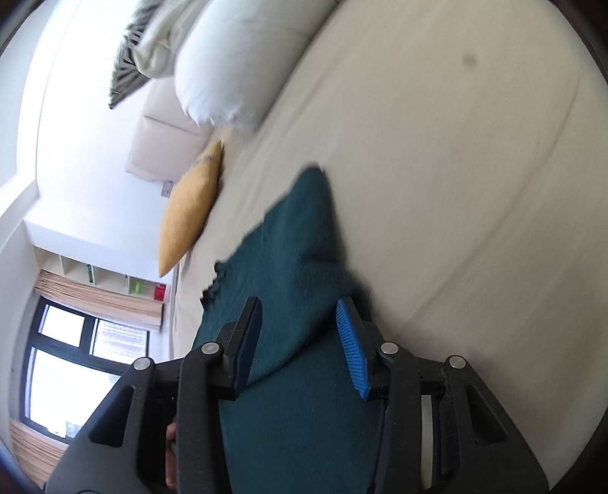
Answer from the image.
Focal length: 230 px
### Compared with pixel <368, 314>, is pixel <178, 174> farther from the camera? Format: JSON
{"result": true}

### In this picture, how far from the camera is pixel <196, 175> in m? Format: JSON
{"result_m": 0.69}

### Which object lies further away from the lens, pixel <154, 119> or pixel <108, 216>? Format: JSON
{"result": "pixel <108, 216>"}

